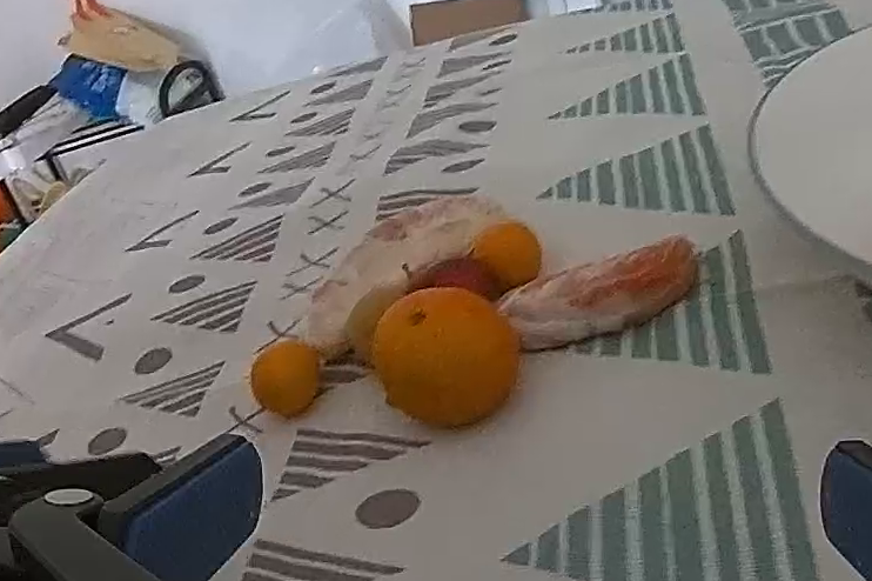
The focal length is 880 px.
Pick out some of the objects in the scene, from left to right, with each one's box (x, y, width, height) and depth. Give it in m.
orange fruit: [249, 339, 72, 79]; 0.272 m
small brown fruit: [346, 276, 61, 89]; 0.285 m
orange fruit: [373, 287, 146, 141]; 0.240 m
red fruit: [409, 256, 94, 45]; 0.288 m
orange fruit: [471, 221, 71, 69]; 0.298 m

